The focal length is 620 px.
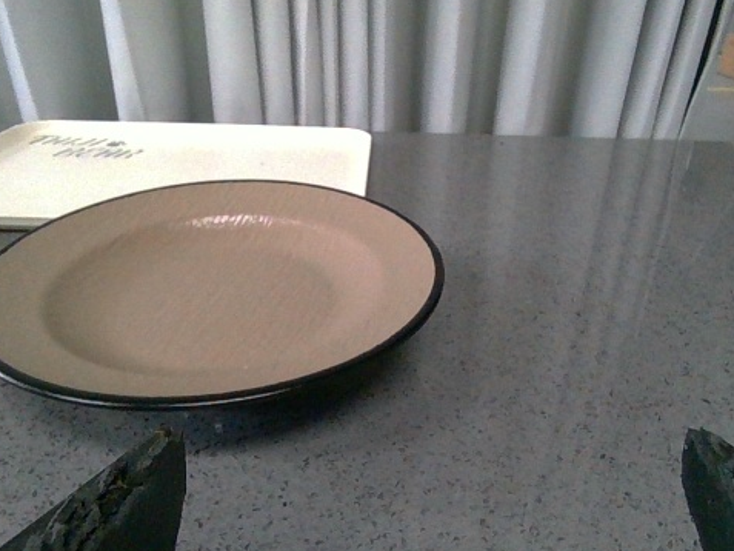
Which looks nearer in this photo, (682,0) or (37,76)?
(682,0)

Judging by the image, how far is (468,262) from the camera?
1.386ft

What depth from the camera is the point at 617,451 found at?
0.847 ft

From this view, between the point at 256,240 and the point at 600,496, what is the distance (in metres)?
0.238

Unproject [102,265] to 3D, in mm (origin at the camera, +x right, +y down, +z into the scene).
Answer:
(-144, -5, 334)

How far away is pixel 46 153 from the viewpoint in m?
0.622

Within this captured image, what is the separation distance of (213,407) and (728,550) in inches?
6.52

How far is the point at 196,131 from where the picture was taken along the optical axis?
2.239ft

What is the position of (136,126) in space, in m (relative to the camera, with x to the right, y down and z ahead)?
(-0.259, -0.166, 0.696)

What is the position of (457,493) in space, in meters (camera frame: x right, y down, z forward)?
(0.036, 0.086, 0.236)

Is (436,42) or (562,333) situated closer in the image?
(562,333)

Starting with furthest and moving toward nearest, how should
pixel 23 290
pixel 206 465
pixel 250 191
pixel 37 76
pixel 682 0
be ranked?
1. pixel 37 76
2. pixel 682 0
3. pixel 250 191
4. pixel 23 290
5. pixel 206 465

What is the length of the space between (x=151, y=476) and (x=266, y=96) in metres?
0.681

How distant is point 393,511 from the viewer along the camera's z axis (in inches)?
8.92

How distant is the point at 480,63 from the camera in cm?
72.5

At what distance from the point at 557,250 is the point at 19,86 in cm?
62.7

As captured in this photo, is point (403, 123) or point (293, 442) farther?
point (403, 123)

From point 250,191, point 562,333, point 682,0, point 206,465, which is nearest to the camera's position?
point 206,465

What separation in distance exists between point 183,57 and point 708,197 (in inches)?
22.80

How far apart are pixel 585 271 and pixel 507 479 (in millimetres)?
212

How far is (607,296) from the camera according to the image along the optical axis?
383 millimetres

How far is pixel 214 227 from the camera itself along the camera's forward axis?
380mm

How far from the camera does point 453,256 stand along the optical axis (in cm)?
43.0
